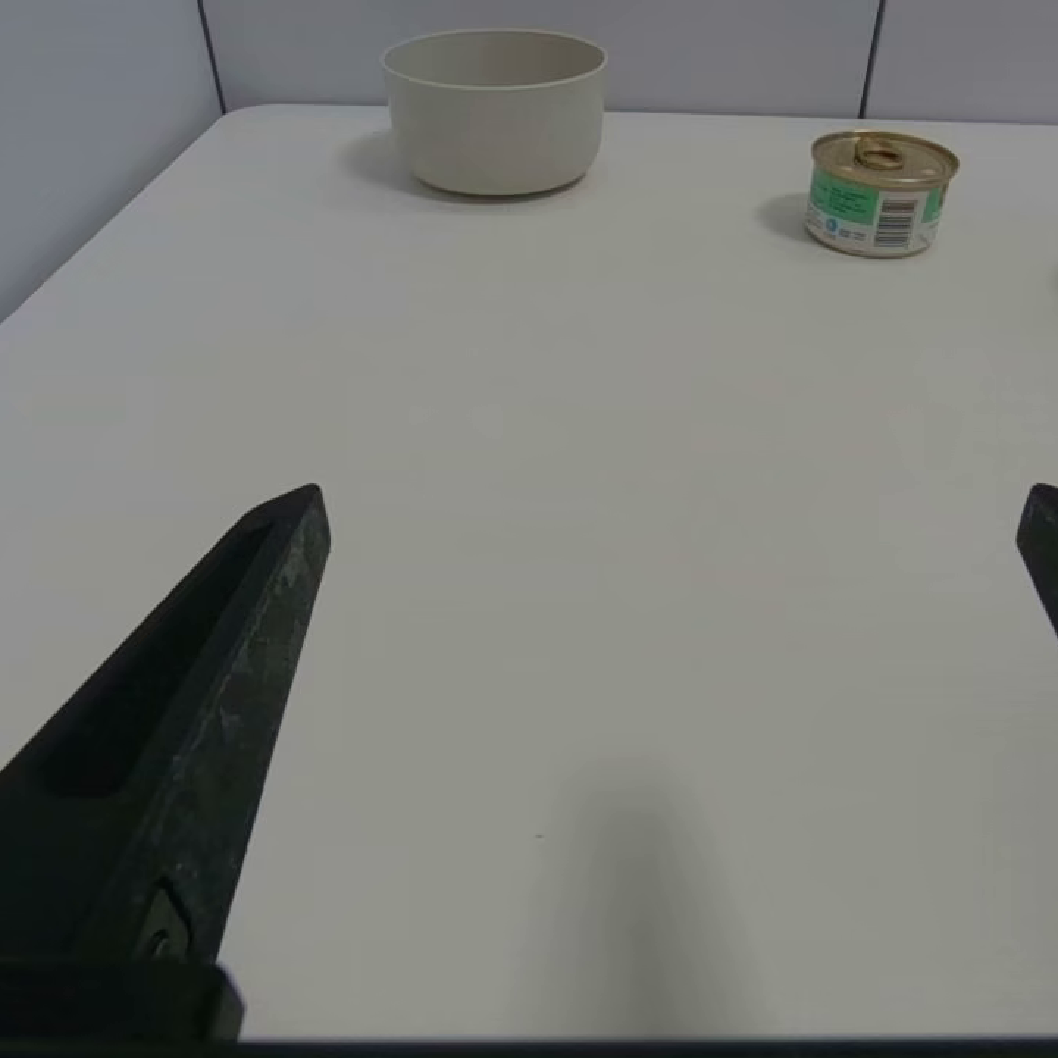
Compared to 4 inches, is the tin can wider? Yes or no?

No.

